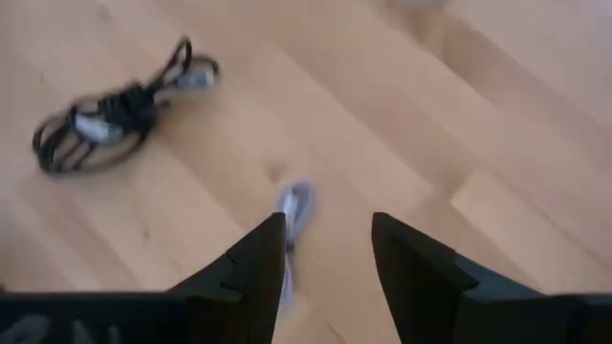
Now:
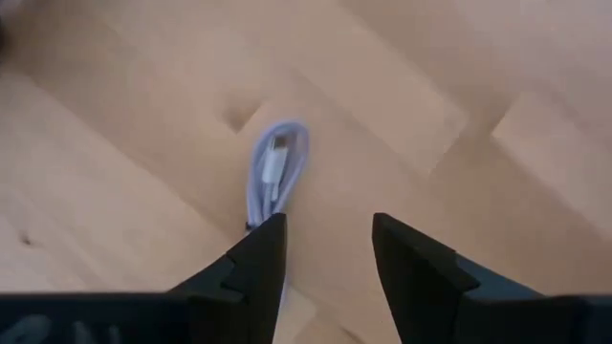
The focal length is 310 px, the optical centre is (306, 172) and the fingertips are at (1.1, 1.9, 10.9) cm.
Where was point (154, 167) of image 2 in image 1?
[222, 200]
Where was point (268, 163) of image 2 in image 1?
[287, 202]
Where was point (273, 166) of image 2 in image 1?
[290, 204]
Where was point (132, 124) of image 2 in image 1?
[214, 172]
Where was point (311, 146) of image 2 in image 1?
[317, 200]
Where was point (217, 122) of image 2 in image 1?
[261, 175]
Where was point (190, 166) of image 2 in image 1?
[242, 202]
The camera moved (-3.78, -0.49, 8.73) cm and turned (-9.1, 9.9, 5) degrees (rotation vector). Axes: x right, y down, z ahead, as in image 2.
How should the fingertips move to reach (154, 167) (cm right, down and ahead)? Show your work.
In image 1: (222, 200)
Lens distortion: small
Corrected for the turn = (222, 200) rotated by (9.1, -9.9, -5) degrees = (162, 161)
Shift in x = 162 - 154 = 8 px, too small to triangulate
Depth ≈ 16.9 cm
Right of the camera = (x - centre x) * depth / focal length = (154 - 306) * 16.9 / 310 = -8.3 cm
Down from the camera = (y - centre y) * depth / focal length = (167 - 172) * 16.9 / 310 = -0.3 cm
Offset = (right, down, depth) - fingertips = (-8.3, -0.3, 16.9) - (1.1, 1.9, 10.9) = (-9.4, -2.2, 6.0) cm
Would the fingertips close on that exact spot? no
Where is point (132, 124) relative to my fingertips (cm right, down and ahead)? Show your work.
In image 1: (214, 172)
Lens distortion: small, but the shift is too small to rely on once the turn is undone
Depth ≈ 17.0 cm
Right of the camera = (x - centre x) * depth / focal length = (132 - 306) * 17.0 / 310 = -9.5 cm
Down from the camera = (y - centre y) * depth / focal length = (124 - 172) * 17.0 / 310 = -2.6 cm
Offset = (right, down, depth) - fingertips = (-9.5, -2.6, 17.0) - (1.1, 1.9, 10.9) = (-10.6, -4.5, 6.1) cm
Would the fingertips close on that exact spot? no
